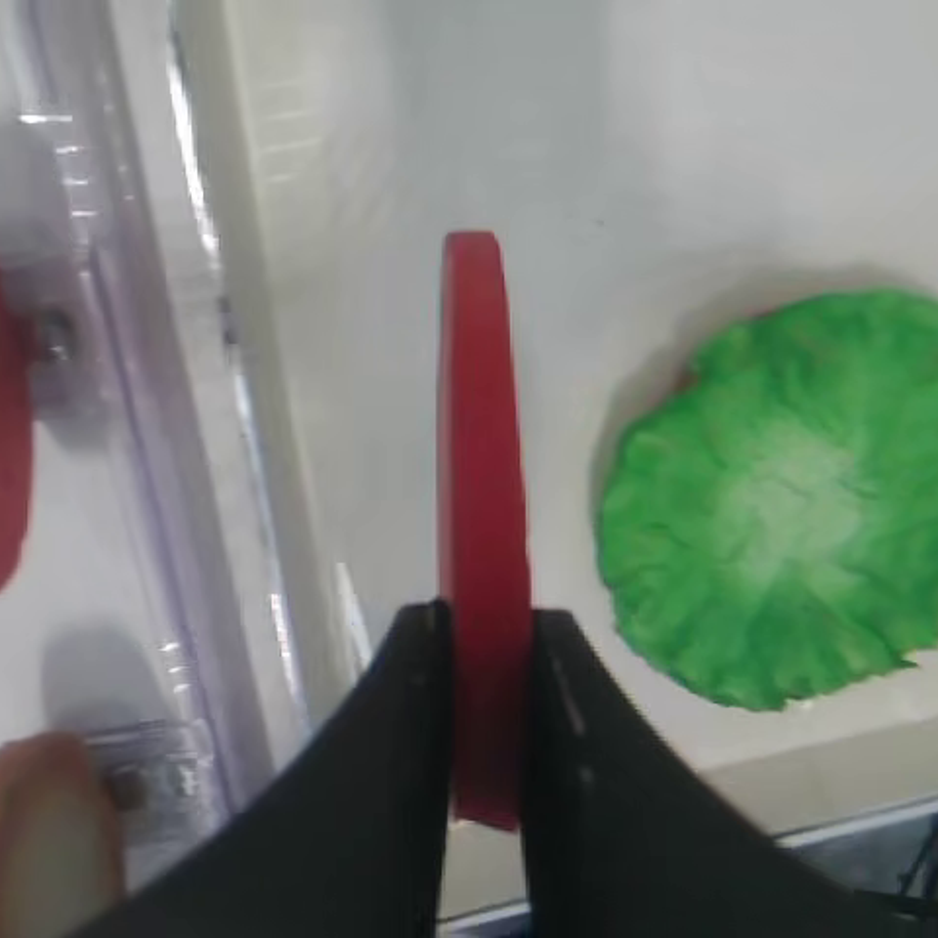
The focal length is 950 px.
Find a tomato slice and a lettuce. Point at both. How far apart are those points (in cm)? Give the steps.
Tomato slice: pixel (483, 514), depth ~ 10.0 cm
Lettuce: pixel (815, 493), depth ~ 24.9 cm
Gap across the image ~ 8.7 cm
Depth gap = 24.9 - 10.0 = 14.9 cm
Straight-line distance = sqrt(gap across the image**2 + depth gap**2) = sqrt(8.7**2 + 14.9**2) = 17.3 cm
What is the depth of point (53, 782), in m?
0.22
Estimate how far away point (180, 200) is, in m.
0.21
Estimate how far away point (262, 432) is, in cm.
23.6
